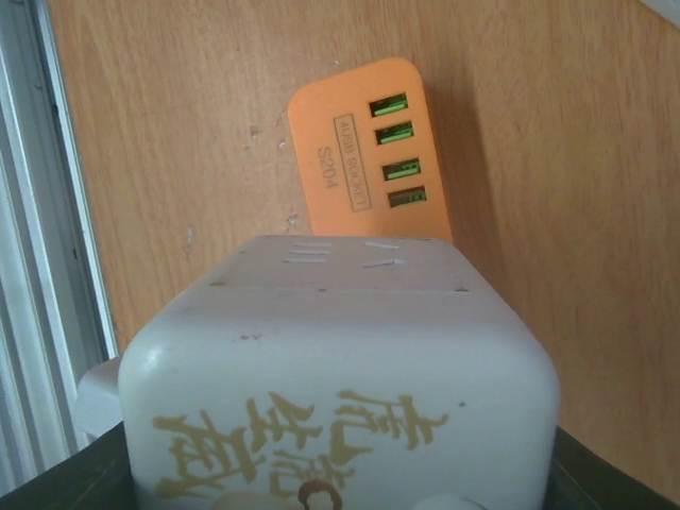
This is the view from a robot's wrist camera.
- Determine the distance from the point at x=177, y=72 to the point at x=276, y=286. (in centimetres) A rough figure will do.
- 17 cm
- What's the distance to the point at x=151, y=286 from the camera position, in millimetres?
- 213 mm
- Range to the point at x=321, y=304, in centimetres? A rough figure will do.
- 6 cm
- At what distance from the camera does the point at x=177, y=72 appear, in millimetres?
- 192 mm
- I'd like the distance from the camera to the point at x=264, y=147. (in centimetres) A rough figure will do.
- 18 cm
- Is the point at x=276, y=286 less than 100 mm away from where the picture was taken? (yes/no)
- yes
